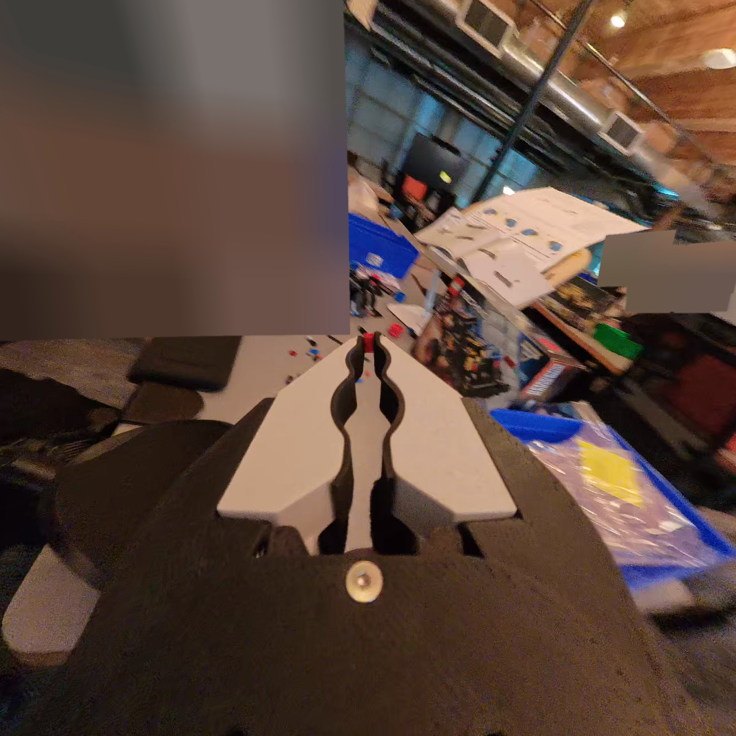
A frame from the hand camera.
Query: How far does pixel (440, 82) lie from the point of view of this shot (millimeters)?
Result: Close to 4976 mm.
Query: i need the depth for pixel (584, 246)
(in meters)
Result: I'd say 0.634 m.
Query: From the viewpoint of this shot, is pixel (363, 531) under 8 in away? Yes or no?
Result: No.
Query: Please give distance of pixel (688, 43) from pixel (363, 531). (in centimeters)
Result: Straight line: 577.4 cm.
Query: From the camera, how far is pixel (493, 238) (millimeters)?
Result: That's 703 mm.
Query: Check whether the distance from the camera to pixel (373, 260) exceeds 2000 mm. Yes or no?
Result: No.
